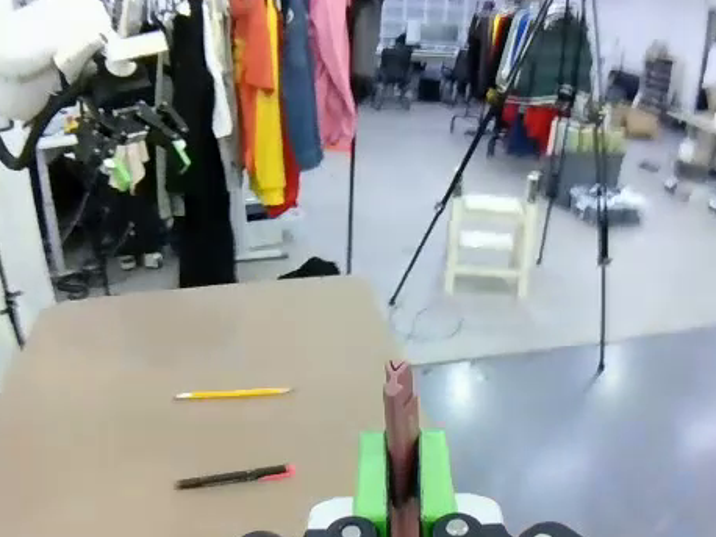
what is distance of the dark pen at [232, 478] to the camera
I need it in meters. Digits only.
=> 0.60
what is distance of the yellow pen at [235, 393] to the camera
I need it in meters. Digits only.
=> 0.73
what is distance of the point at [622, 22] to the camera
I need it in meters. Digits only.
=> 5.98
